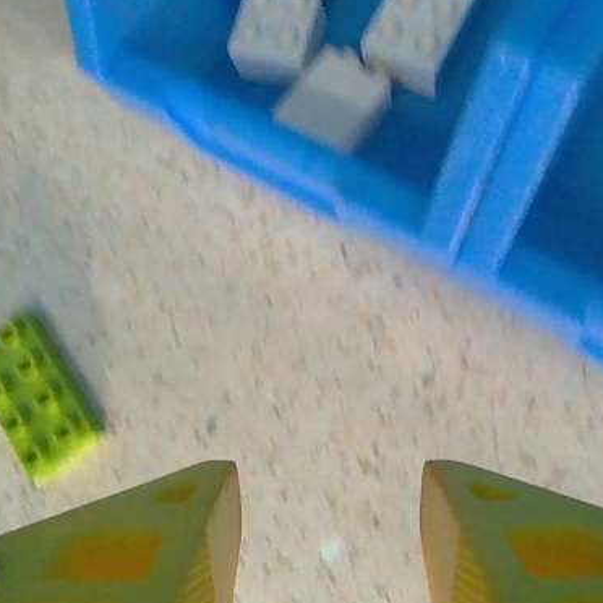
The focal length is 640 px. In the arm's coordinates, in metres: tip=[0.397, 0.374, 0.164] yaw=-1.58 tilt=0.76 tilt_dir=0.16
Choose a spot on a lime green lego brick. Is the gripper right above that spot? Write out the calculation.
Lime green lego brick: at (49, 422)
Where the gripper would land: (393, 465)
Offset right in the image ~ -0.133 m
Offset up in the image ~ 0.018 m
Image right, in the arm's axes = (cos(yaw), sin(yaw)) = (cos(-1.58), sin(-1.58)) = (-0.009, -1.000)
Image up, in the arm's axes = (-sin(yaw), cos(yaw)) = (1.000, -0.009)
Move = offset right * image right + offset up * image up = -0.133 * (-0.009, -1.000) + 0.018 * (1.000, -0.009) = (0.019, 0.133) m
Target = tip + move = (0.397, 0.374) + (0.019, 0.133) = (0.416, 0.507) m
Length of the move = sqrt(0.019**2 + 0.133**2) = 0.134 m
Lined up (within 0.02 m)? 0.134 >= 0.02, so no
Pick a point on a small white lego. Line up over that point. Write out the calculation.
Small white lego: at (279, 23)
Where the gripper would land: (393, 465)
Offset right in the image ~ -0.036 m
Offset up in the image ~ 0.171 m
Image right, in the arm's axes = (cos(yaw), sin(yaw)) = (cos(-1.58), sin(-1.58)) = (-0.009, -1.000)
Image up, in the arm's axes = (-sin(yaw), cos(yaw)) = (1.000, -0.009)
Move = offset right * image right + offset up * image up = -0.036 * (-0.009, -1.000) + 0.171 * (1.000, -0.009) = (0.171, 0.034) m
Target = tip + move = (0.397, 0.374) + (0.171, 0.034) = (0.568, 0.408) m
Length of the move = sqrt(0.171**2 + 0.034**2) = 0.174 m
Lined up before moving (within 0.02 m)? 0.174 >= 0.02, so no
